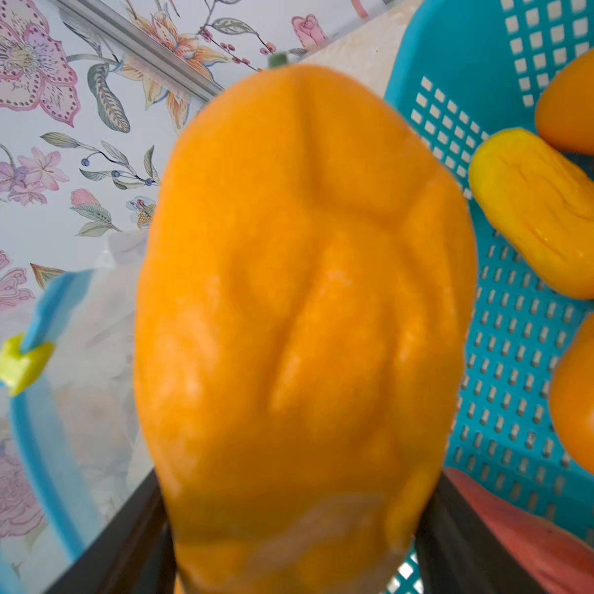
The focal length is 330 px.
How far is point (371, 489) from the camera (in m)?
0.068
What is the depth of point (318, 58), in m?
0.456
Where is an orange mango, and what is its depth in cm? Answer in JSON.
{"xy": [304, 308], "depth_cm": 5.9}
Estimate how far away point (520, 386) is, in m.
0.212
